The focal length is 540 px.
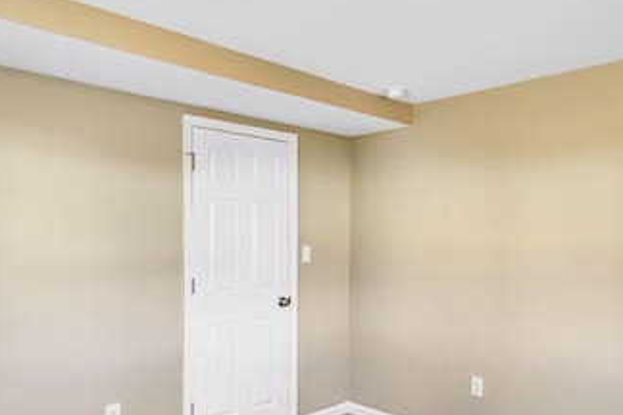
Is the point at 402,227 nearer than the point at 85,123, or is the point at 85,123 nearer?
the point at 85,123

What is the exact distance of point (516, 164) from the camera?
3245mm

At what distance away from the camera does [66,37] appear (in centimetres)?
222

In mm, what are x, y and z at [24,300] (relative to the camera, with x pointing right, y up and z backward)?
(-1363, -450, -2593)

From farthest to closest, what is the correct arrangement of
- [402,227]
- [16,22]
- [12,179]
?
[402,227] → [12,179] → [16,22]

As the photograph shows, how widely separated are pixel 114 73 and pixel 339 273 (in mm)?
2219

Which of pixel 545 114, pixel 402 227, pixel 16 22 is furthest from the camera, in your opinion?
pixel 402 227

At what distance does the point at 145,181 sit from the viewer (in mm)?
3062

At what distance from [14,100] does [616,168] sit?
305 centimetres

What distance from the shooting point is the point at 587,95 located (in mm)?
2954

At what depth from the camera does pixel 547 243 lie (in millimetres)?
3080

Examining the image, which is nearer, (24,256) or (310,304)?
(24,256)

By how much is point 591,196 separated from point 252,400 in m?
2.45

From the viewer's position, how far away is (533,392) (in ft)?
10.1

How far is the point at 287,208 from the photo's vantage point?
151 inches

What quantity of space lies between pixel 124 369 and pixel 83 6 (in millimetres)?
1823

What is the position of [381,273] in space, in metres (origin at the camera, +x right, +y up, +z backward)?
(0.53, -0.50, -3.98)

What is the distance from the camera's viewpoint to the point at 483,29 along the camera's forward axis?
8.11 ft

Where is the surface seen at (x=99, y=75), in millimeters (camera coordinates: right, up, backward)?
(-1041, 642, -2718)

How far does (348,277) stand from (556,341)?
1.65 metres

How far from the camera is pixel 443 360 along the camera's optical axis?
3560 mm

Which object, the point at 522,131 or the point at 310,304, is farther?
the point at 310,304

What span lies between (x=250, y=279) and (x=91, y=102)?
57.4 inches
